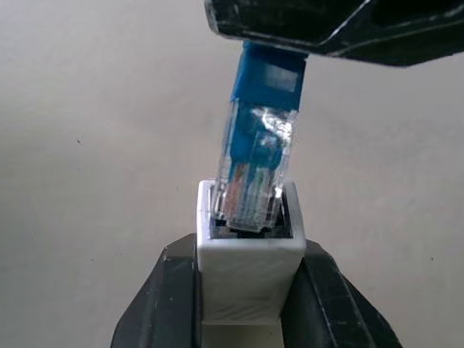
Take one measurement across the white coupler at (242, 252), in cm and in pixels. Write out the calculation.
Actual span ≈ 2.1 cm
Edge pixels: (197, 252), (305, 252)
Span in pixels = 305 - 197 = 108 px
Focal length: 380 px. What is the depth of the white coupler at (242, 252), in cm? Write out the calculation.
Depth = focal length · actual span / span in pixels = 380 · 2.1 / 108 = 7.4 cm
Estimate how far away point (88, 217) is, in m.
0.111
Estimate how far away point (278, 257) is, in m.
0.075
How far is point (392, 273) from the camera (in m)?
0.113
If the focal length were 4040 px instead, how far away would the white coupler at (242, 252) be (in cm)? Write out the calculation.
Depth = focal length · actual span / span in pixels = 4040 · 2.1 / 108 = 78.6 cm
